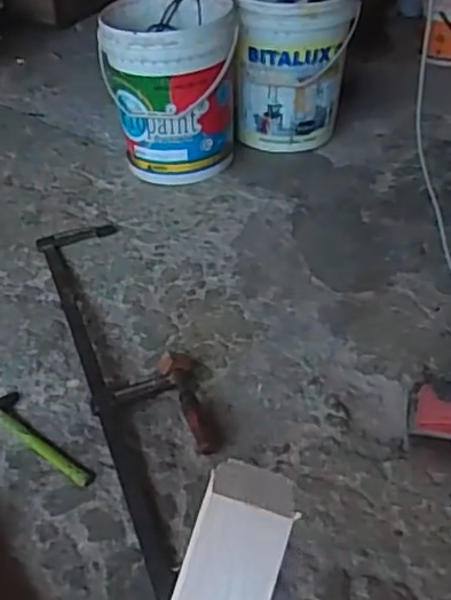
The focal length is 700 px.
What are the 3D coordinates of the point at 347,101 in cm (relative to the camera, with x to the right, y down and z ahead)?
(34.4, -56.4, 200.5)

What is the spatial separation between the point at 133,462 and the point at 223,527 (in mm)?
707

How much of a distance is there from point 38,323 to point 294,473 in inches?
22.64

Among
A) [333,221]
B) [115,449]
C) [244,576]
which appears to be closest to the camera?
[244,576]

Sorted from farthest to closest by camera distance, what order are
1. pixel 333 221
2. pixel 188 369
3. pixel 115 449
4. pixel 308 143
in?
pixel 308 143
pixel 333 221
pixel 188 369
pixel 115 449

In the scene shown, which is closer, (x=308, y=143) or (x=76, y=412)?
(x=76, y=412)

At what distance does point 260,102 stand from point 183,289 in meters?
0.579

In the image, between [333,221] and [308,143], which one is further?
[308,143]

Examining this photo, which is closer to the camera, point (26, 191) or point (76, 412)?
point (76, 412)

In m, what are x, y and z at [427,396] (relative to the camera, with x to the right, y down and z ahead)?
(0.306, 0.147, 1.087)

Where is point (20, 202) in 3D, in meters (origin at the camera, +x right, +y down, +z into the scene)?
(-0.491, -0.234, 1.632)

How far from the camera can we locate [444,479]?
1.038 m

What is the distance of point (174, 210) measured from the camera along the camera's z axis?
158.7cm

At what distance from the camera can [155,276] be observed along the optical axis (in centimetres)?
140.8

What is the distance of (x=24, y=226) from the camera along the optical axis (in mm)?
1553

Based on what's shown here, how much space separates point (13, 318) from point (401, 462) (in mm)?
758

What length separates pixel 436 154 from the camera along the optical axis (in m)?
1.724

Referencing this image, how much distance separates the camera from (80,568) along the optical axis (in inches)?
36.60

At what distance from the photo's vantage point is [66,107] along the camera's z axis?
79.81 inches

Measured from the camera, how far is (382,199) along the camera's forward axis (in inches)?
63.16

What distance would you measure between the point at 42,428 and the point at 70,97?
4.199ft

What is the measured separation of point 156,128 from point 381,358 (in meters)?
0.737

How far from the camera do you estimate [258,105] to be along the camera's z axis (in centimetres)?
169.6
